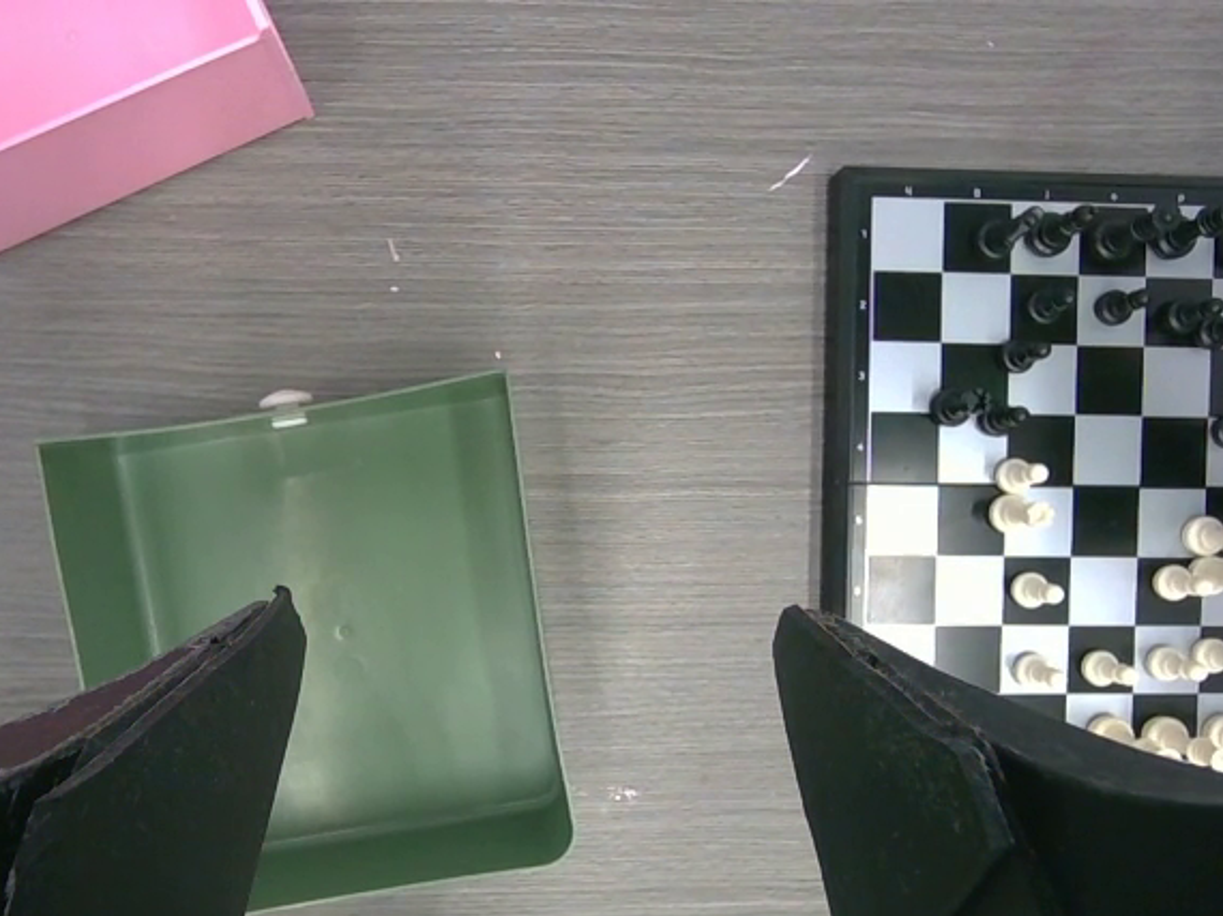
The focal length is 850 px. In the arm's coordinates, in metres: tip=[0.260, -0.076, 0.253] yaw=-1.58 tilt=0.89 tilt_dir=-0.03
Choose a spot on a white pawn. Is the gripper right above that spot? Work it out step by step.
White pawn: at (1015, 477)
Going straight down, the gripper lands at: (529, 565)
Gap right in the image ≈ 0.217 m
Gap up in the image ≈ 0.040 m
Image right, in the arm's axes = (cos(yaw), sin(yaw)) = (cos(-1.58), sin(-1.58)) = (-0.009, -1.000)
Image up, in the arm's axes = (-sin(yaw), cos(yaw)) = (1.000, -0.009)
Move = gap right × image right + gap up × image up = 0.217 × (-0.009, -1.000) + 0.040 × (1.000, -0.009) = (0.038, -0.217) m
New position = tip + move = (0.260, -0.076) + (0.038, -0.217) = (0.298, -0.293) m
Distance to move = √(0.038² + (-0.217)²) = 0.220 m
Lined up (within 0.02 m)? 0.220 ≥ 0.02, so no
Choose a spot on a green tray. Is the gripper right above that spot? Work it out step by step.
Green tray: at (376, 505)
Going straight down, the gripper lands at: (529, 565)
Gap right in the image ≈ -0.069 m
Gap up in the image ≈ 0.026 m
Image right, in the arm's axes = (cos(yaw), sin(yaw)) = (cos(-1.58), sin(-1.58)) = (-0.009, -1.000)
Image up, in the arm's axes = (-sin(yaw), cos(yaw)) = (1.000, -0.009)
Move = gap right × image right + gap up × image up = -0.069 × (-0.009, -1.000) + 0.026 × (1.000, -0.009) = (0.027, 0.069) m
New position = tip + move = (0.260, -0.076) + (0.027, 0.069) = (0.287, -0.007) m
Distance to move = √(0.027² + 0.069²) = 0.074 m
Lined up (within 0.02 m)? 0.074 ≥ 0.02, so no
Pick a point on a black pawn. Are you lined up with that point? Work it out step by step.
Black pawn: at (1114, 305)
Going straight down, the gripper lands at: (529, 565)
Gap right in the image ≈ 0.261 m
Gap up in the image ≈ 0.117 m
Image right, in the arm's axes = (cos(yaw), sin(yaw)) = (cos(-1.58), sin(-1.58)) = (-0.009, -1.000)
Image up, in the arm's axes = (-sin(yaw), cos(yaw)) = (1.000, -0.009)
Move = gap right × image right + gap up × image up = 0.261 × (-0.009, -1.000) + 0.117 × (1.000, -0.009) = (0.115, -0.262) m
New position = tip + move = (0.260, -0.076) + (0.115, -0.262) = (0.375, -0.338) m
Distance to move = √(0.115² + (-0.262)²) = 0.286 m
Lined up (within 0.02 m)? 0.286 ≥ 0.02, so no
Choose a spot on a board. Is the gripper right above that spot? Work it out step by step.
Board: at (1125, 397)
Going straight down, the gripper lands at: (529, 565)
Gap right in the image ≈ 0.270 m
Gap up in the image ≈ 0.076 m
Image right, in the arm's axes = (cos(yaw), sin(yaw)) = (cos(-1.58), sin(-1.58)) = (-0.009, -1.000)
Image up, in the arm's axes = (-sin(yaw), cos(yaw)) = (1.000, -0.009)
Move = gap right × image right + gap up × image up = 0.270 × (-0.009, -1.000) + 0.076 × (1.000, -0.009) = (0.074, -0.271) m
New position = tip + move = (0.260, -0.076) + (0.074, -0.271) = (0.334, -0.347) m
Distance to move = √(0.074² + (-0.271)²) = 0.281 m
Lined up (within 0.02 m)? 0.281 ≥ 0.02, so no
